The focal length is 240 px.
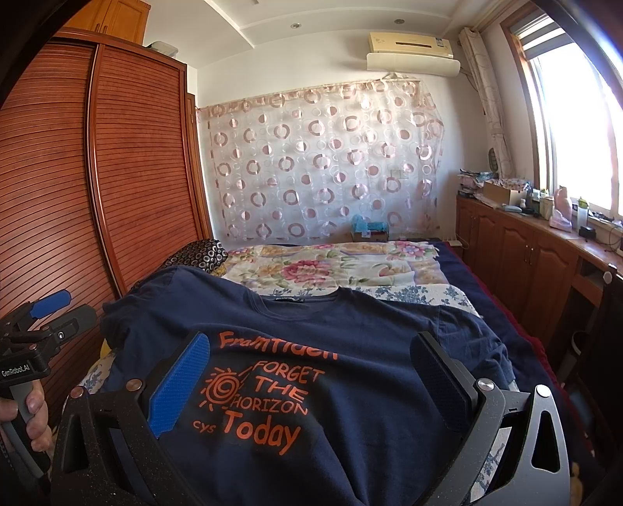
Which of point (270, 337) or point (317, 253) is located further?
point (317, 253)

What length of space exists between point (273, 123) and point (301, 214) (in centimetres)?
88.1

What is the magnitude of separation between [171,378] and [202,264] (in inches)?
17.59

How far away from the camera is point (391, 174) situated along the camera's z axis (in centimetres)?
188.8

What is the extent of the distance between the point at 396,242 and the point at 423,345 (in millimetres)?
1448

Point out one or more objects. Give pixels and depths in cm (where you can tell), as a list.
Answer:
- bed [421,290]: 44.3 cm
- window [576,117]
- pillow [201,249]: 51.4 cm
- shirt [351,370]: 27.1 cm

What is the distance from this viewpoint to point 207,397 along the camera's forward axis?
0.25 m

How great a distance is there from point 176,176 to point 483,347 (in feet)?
4.72

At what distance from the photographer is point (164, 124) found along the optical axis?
0.94 meters

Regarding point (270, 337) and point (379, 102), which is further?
point (379, 102)

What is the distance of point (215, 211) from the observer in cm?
224.4

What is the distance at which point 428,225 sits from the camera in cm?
198.3

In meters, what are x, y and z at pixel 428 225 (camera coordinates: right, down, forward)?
(1.045, -0.351, 1.980)

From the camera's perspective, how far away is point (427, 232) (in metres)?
2.00

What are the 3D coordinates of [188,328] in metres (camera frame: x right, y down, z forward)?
(-0.204, 0.106, 0.353)

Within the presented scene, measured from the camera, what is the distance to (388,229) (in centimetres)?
196.3

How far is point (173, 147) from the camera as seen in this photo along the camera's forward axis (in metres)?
1.05

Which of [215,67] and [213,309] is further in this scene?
[215,67]
